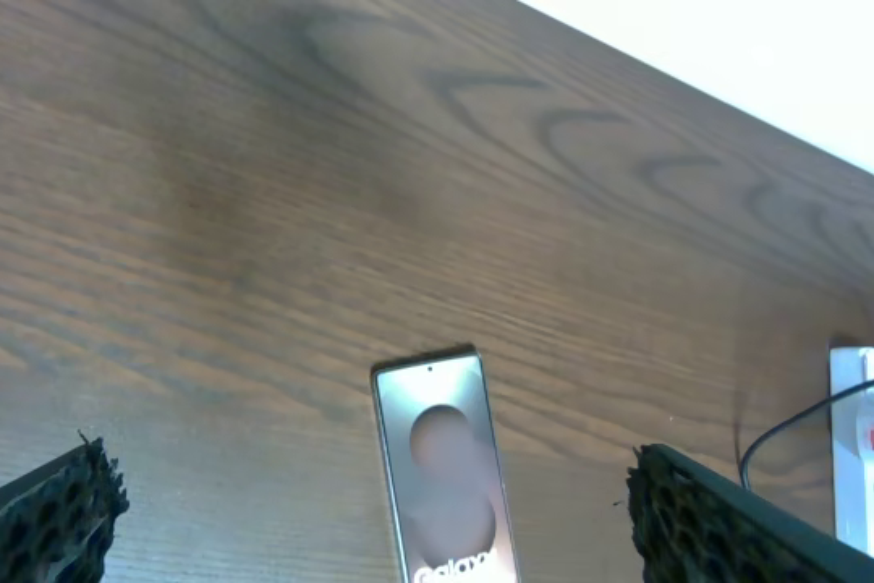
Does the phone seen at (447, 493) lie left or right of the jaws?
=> Right
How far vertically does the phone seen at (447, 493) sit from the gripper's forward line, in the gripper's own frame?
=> Down 19.3 centimetres
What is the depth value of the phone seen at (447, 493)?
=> 33.8 centimetres
